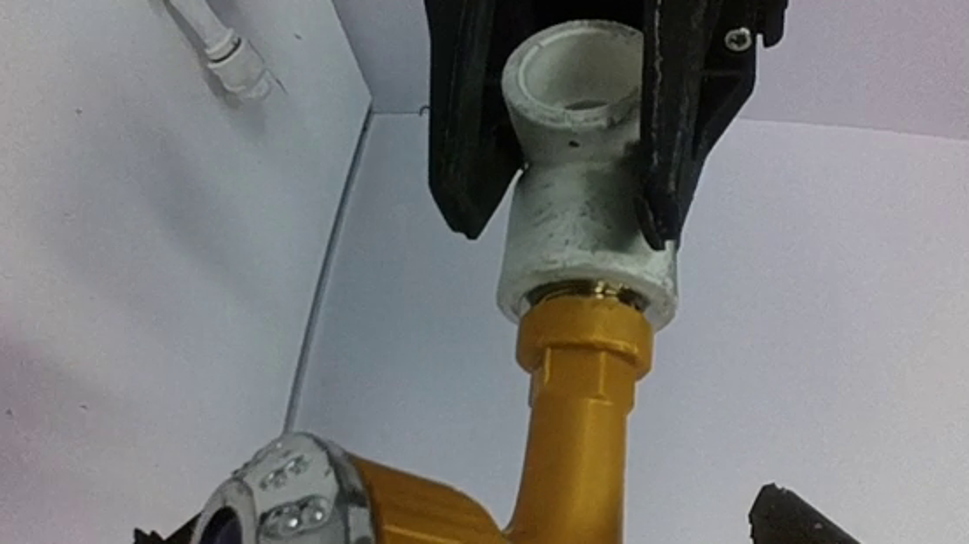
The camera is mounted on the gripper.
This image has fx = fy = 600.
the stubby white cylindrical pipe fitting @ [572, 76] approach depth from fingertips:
0.06 m
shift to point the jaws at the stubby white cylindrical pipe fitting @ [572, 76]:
right: 0.01 m, up: 0.06 m
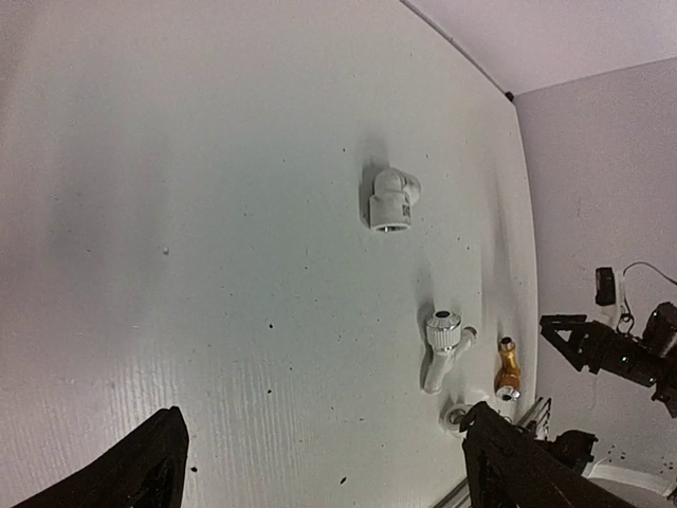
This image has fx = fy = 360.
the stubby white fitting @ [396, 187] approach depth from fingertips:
0.24 m
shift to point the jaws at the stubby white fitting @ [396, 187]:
right: 0.06 m, up: 0.00 m
